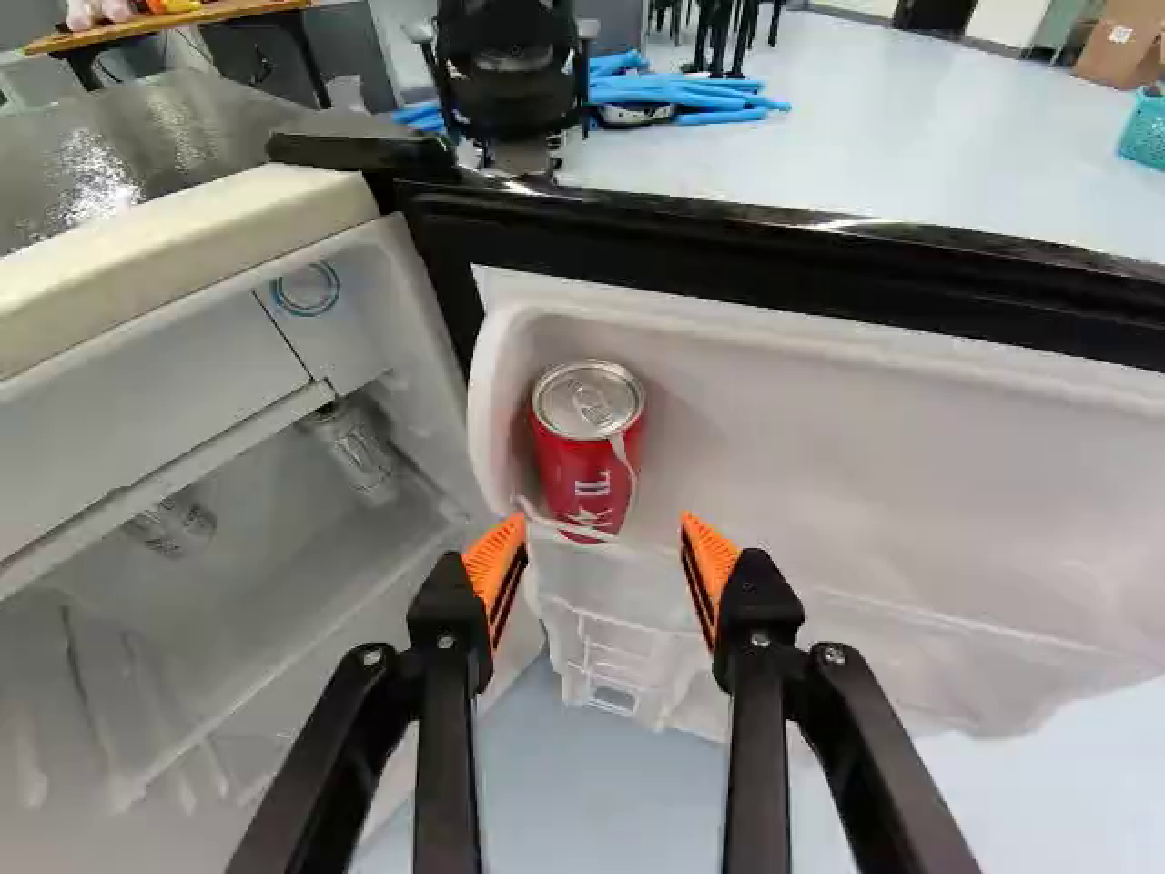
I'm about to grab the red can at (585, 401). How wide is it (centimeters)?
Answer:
Approximately 5.0 centimeters.
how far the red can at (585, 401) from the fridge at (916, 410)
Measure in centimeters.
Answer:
Approximately 15.2 centimeters.
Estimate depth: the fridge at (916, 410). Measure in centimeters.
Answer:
Approximately 19.8 centimeters.
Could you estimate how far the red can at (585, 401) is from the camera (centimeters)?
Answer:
Approximately 20.8 centimeters.
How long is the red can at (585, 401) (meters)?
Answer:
Approximately 0.089 meters.
